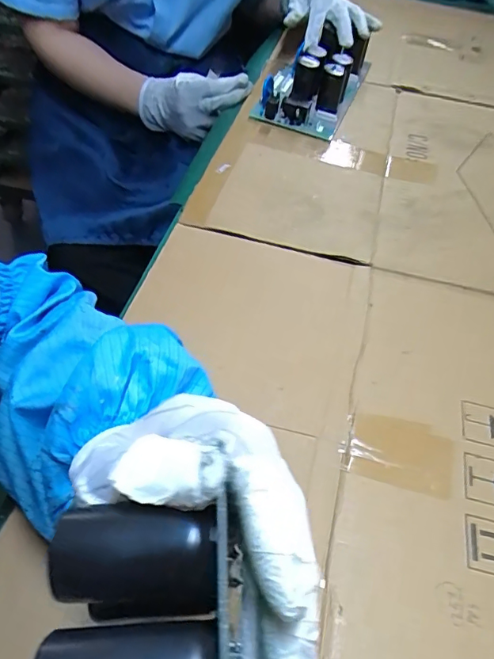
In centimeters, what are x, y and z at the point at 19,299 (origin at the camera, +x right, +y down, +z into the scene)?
(-15.8, -2.0, 33.2)

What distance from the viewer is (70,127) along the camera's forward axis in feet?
2.649

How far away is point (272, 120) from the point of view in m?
0.620

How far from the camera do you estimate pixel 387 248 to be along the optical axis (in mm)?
483

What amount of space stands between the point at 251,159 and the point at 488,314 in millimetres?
318

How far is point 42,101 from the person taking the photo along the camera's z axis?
828 mm

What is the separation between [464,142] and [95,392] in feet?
1.992

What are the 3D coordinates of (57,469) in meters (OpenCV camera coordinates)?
(-0.098, 0.073, 0.244)

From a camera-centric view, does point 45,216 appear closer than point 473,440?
No

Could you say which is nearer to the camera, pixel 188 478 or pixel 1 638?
pixel 188 478

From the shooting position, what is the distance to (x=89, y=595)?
0.146 metres

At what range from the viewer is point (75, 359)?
0.290m

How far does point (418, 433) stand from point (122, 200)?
1.785 feet

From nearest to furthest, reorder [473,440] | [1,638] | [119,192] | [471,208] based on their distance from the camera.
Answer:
[1,638], [473,440], [471,208], [119,192]

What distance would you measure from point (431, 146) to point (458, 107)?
151mm

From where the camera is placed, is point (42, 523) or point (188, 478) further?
point (42, 523)

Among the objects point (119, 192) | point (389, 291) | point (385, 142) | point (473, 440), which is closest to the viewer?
point (473, 440)

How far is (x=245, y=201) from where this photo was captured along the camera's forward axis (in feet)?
1.696

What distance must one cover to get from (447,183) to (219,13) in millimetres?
588

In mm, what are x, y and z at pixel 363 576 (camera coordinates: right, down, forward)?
(72, 151, 281)

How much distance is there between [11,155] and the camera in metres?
1.422

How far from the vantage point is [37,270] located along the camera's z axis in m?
0.351

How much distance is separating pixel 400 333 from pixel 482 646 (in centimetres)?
23.0
